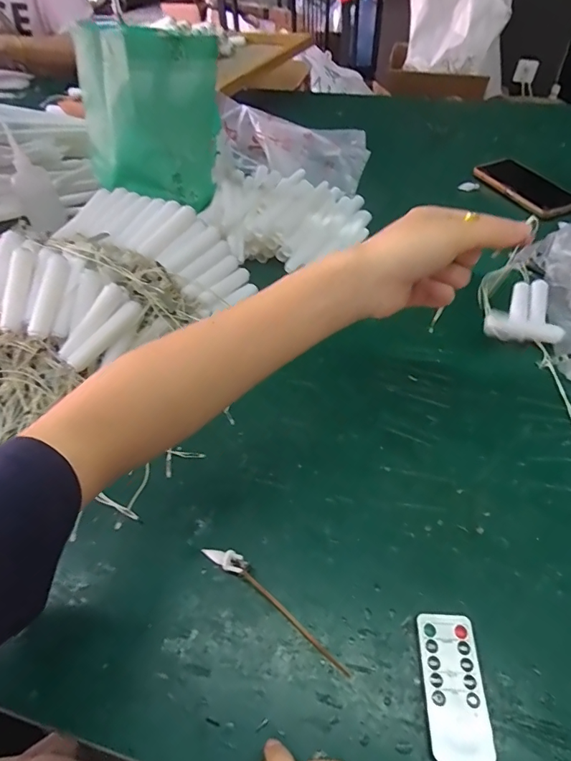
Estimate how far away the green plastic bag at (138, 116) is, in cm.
60.5
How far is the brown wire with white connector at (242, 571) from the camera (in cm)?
33.6
